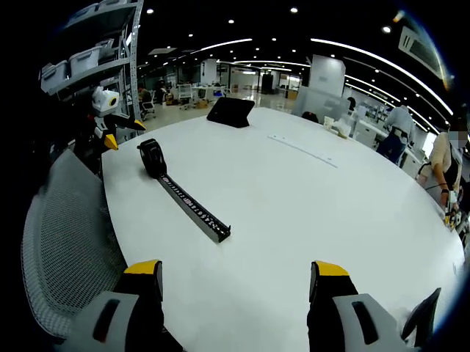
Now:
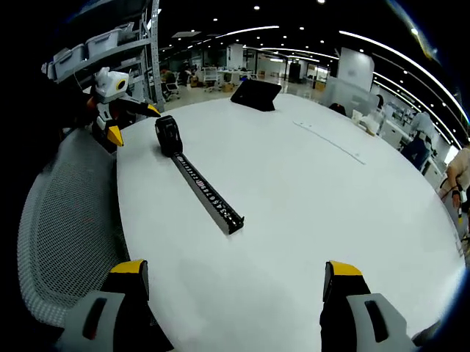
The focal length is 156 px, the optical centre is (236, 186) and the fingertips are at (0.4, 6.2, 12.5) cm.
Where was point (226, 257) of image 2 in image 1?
[218, 262]
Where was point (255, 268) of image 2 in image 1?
[246, 270]
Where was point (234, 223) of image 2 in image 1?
[222, 233]
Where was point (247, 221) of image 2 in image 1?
[233, 229]
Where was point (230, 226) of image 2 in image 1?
[220, 235]
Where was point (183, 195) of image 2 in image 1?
[172, 212]
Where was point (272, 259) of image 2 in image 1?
[259, 261]
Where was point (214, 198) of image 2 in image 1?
[201, 213]
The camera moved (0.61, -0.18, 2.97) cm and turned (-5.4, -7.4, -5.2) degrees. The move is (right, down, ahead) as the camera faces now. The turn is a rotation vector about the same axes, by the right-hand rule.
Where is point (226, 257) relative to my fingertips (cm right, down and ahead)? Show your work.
In image 1: (218, 262)
Lens distortion: too large to triangulate
Depth ≈ 18.2 cm
Right of the camera ≈ -1.2 cm
Down from the camera ≈ 8.9 cm
Offset = (right, down, depth) − fingertips = (-1.2, 8.9, 18.2) − (0.4, 6.2, 12.5) = (-1.6, 2.7, 5.7) cm
If I closed now, would that point be between the fingertips? no
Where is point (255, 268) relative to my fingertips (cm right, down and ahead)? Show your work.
In image 1: (246, 270)
Lens distortion: too large to triangulate
Depth ≈ 17.2 cm
Right of the camera ≈ 2.4 cm
Down from the camera ≈ 10.1 cm
Offset = (right, down, depth) − fingertips = (2.4, 10.1, 17.2) − (0.4, 6.2, 12.5) = (2.0, 3.9, 4.7) cm
If I closed now, would that point be between the fingertips? no
